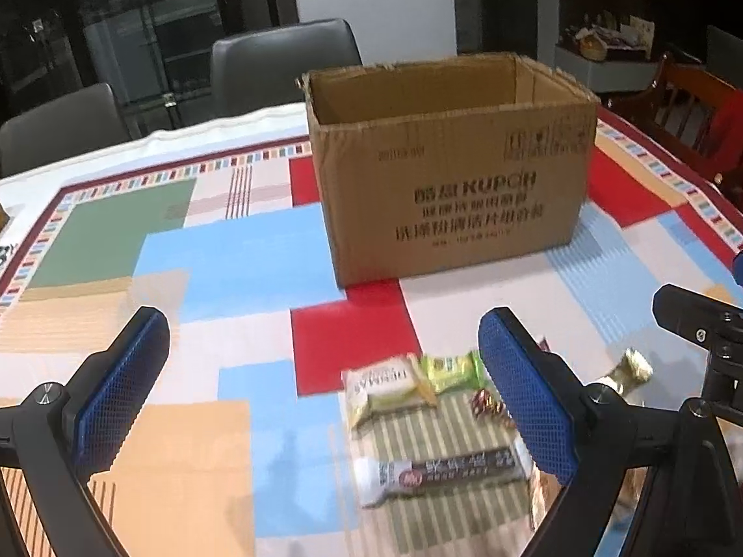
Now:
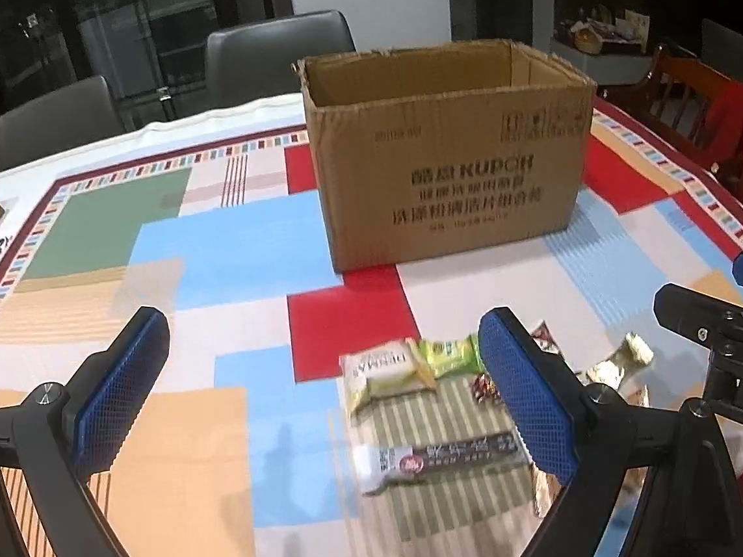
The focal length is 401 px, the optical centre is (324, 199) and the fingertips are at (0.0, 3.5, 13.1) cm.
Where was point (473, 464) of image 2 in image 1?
[471, 479]
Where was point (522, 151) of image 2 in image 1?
[525, 168]
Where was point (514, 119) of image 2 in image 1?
[517, 138]
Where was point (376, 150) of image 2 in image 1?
[379, 169]
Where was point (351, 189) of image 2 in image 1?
[355, 206]
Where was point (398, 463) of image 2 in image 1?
[398, 477]
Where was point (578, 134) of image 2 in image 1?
[581, 151]
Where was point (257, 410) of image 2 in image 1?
[259, 422]
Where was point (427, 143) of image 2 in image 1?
[430, 162]
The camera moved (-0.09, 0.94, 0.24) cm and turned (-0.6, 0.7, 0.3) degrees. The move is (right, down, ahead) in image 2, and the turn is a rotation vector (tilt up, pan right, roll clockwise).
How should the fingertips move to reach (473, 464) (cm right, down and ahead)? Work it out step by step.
Match in image 1: (471, 479)
Lens distortion: too large to triangulate
Depth by eye ≈ 18.2 cm
Right of the camera ≈ 8.6 cm
Down from the camera ≈ 15.3 cm
Offset = (right, down, depth) - fingertips = (8.6, 15.3, 18.2) - (0.0, 3.5, 13.1) = (8.6, 11.8, 5.1) cm
Between the fingers? no
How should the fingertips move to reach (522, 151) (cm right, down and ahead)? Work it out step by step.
Match in image 1: (525, 168)
Lens distortion: too large to triangulate
Depth by eye ≈ 27.8 cm
Right of the camera ≈ 15.1 cm
Down from the camera ≈ -3.7 cm
Offset = (right, down, depth) - fingertips = (15.1, -3.7, 27.8) - (0.0, 3.5, 13.1) = (15.1, -7.2, 14.7) cm
Between the fingers? no
